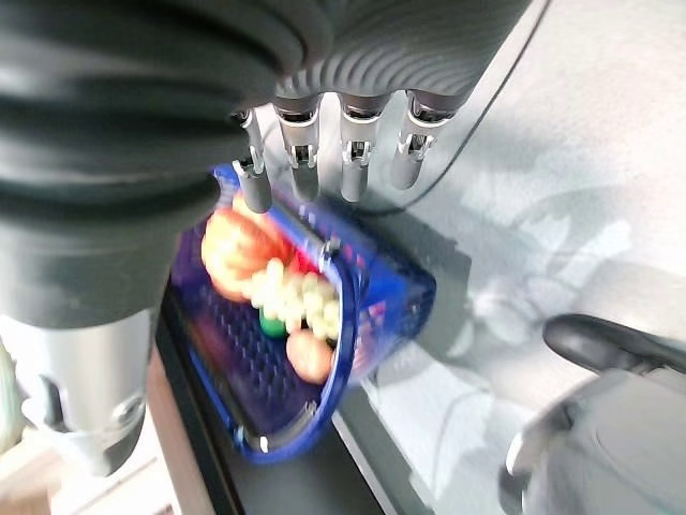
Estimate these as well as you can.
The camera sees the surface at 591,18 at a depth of 501 millimeters.
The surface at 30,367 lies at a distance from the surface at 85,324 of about 14 millimeters.
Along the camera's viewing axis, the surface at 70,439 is 73 millimeters out.
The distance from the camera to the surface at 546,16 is 539 millimeters.
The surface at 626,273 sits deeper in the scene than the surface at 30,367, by 423 millimeters.
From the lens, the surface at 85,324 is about 61 millimeters away.
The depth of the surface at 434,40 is 74 millimeters.
